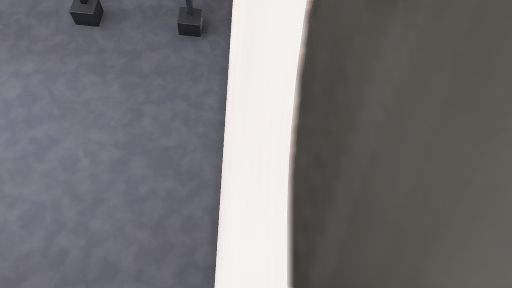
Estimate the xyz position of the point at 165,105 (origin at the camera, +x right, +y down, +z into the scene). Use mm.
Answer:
(-296, -126, 1032)

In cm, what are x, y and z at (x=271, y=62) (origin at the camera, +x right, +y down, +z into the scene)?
(0.2, -0.8, 3.1)

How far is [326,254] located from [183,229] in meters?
0.557

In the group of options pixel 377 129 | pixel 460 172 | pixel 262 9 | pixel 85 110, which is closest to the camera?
pixel 262 9

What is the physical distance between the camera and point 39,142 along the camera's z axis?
92.9 centimetres

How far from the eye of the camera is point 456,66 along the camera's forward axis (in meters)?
0.200

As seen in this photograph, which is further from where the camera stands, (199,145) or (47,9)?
(47,9)

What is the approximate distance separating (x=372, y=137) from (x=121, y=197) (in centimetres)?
78.2

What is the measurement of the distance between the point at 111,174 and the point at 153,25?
0.584 m

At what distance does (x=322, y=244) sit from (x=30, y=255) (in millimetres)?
777

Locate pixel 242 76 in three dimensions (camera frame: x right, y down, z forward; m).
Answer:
(-0.004, -0.018, 0.086)

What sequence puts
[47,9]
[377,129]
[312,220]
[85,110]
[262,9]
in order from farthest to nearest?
1. [47,9]
2. [85,110]
3. [312,220]
4. [377,129]
5. [262,9]

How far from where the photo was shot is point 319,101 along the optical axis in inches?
19.17

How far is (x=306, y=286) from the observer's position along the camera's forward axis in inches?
19.33

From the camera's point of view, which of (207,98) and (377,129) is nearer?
(377,129)

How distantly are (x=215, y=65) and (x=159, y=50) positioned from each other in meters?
0.205

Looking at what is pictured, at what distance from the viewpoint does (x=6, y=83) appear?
3.265 feet

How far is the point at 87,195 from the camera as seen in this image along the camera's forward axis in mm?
883

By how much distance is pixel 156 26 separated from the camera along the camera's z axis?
45.88 inches

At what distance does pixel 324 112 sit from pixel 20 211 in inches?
33.67

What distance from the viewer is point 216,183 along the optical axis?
94.3 cm

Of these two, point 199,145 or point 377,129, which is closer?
point 377,129

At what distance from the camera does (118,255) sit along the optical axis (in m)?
0.829
